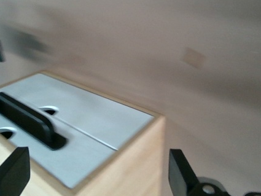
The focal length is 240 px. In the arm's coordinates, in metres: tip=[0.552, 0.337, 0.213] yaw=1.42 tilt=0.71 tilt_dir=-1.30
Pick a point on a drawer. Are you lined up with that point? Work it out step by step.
Drawer: at (41, 158)
Going straight down, the gripper lands at: (206, 62)
Gap right in the image ~ -0.142 m
Gap up in the image ~ -0.112 m
Image right, in the arm's axes = (cos(yaw), sin(yaw)) = (cos(1.42), sin(1.42)) = (0.150, 0.989)
Image up, in the arm's axes = (-sin(yaw), cos(yaw)) = (-0.989, 0.150)
Move = gap right * image right + gap up * image up = -0.142 * (0.150, 0.989) + (-0.112) * (-0.989, 0.150) = (0.089, -0.157) m
New position = tip + move = (0.552, 0.337) + (0.089, -0.157) = (0.641, 0.180) m
Length of the move = sqrt(0.089**2 + (-0.157)**2) = 0.180 m
Lined up (within 0.02 m)? 0.180 >= 0.02, so no
